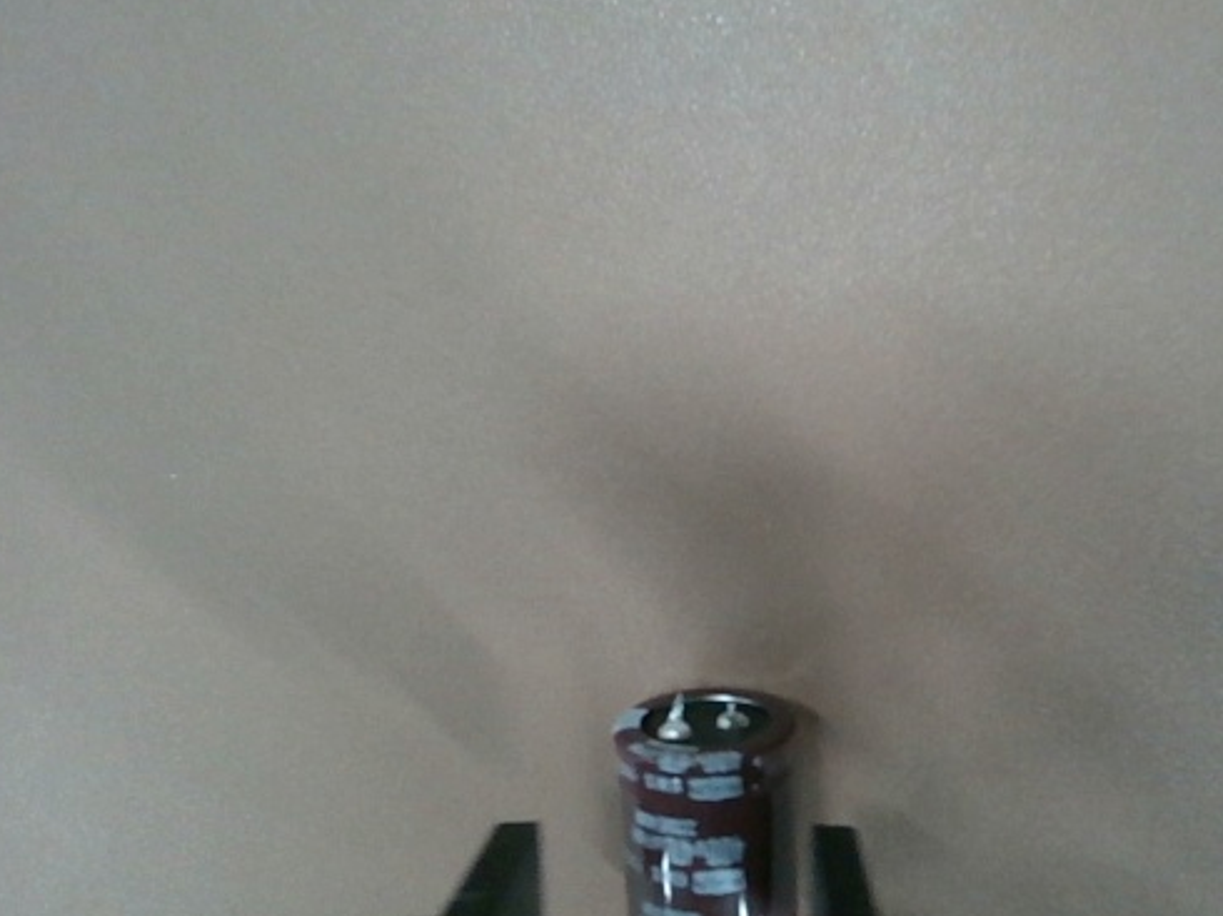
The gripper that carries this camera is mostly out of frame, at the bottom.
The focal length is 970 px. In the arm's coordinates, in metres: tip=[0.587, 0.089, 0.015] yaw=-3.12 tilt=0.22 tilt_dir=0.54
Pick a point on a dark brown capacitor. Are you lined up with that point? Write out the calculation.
Dark brown capacitor: at (712, 849)
Going straight down, the gripper lands at: (671, 910)
Gap right in the picture ≈ 0.009 m
Gap up in the picture ≈ 0.019 m
Picture right, in the arm's axes = (cos(yaw), sin(yaw)) = (cos(-3.12), sin(-3.12)) = (-1.000, -0.022)
Picture up, in the arm's axes = (-sin(yaw), cos(yaw)) = (0.022, -1.000)
Move = gap right × picture right + gap up × picture up = 0.009 × (-1.000, -0.022) + 0.019 × (0.022, -1.000) = (-0.009, -0.019) m
New position = tip + move = (0.587, 0.089) + (-0.009, -0.019) = (0.578, 0.070) m
Length of the move = √((-0.009)² + (-0.019)²) = 0.021 m
Lined up (within 0.02 m)? 0.021 ≥ 0.02, so no
